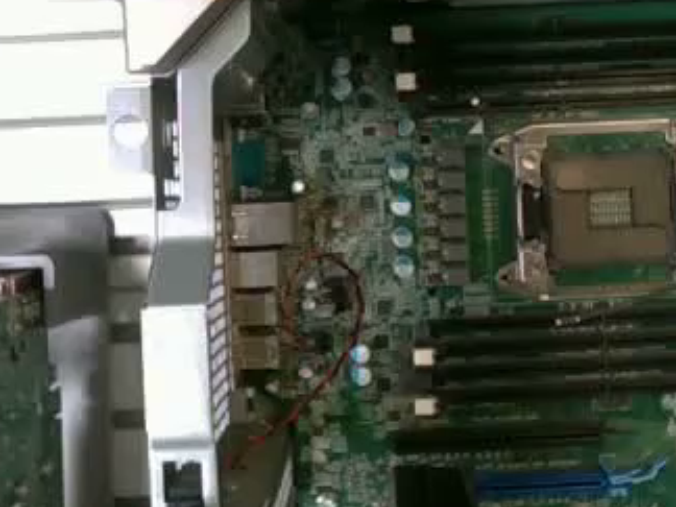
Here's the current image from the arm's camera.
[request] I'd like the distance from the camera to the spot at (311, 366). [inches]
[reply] About 14.2in from the camera.
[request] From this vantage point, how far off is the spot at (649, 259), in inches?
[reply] The depth is 14.1in.
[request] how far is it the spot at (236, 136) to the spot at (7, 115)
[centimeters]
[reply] About 11.7cm, straight-line.
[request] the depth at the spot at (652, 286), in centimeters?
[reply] Close to 35.8cm.
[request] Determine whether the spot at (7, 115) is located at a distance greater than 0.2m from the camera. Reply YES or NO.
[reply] YES
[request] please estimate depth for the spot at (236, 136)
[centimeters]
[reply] Somewhere near 35.5cm.
